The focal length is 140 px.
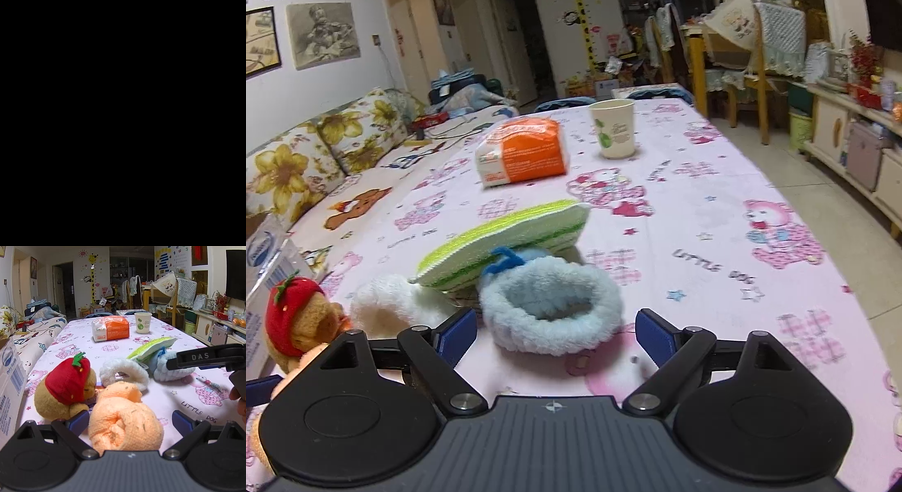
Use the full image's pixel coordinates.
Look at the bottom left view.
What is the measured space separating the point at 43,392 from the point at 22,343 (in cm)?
101.5

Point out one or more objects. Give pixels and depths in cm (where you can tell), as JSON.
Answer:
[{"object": "sofa", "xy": [28, 337]}, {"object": "orange rolled towel", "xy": [124, 422]}, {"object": "table", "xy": [189, 397], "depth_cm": 21.4}, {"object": "red strawberry hat", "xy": [66, 386], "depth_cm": 14.7}, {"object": "blue band", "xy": [170, 372]}, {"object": "paper cup", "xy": [142, 322], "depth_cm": 49.5}]

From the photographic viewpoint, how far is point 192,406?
0.196 metres

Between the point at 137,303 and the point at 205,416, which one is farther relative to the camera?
the point at 137,303

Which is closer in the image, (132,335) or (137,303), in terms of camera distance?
(132,335)

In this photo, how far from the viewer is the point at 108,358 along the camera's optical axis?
0.349m

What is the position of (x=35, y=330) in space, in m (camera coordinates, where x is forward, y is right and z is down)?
(1.164, -0.865, -0.390)

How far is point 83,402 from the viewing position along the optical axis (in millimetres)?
173

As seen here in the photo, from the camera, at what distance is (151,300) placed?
198.7 cm

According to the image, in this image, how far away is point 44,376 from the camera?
0.971ft

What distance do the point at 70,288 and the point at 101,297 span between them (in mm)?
1213

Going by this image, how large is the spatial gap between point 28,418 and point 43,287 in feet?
13.073

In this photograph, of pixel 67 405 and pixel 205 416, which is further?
pixel 205 416

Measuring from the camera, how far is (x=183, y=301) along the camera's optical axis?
1633 millimetres

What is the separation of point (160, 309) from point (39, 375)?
6.665 feet

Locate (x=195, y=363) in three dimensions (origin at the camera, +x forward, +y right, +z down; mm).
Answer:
(125, 70, -6)

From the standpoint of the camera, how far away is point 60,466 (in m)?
0.045

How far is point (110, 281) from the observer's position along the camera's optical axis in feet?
11.667
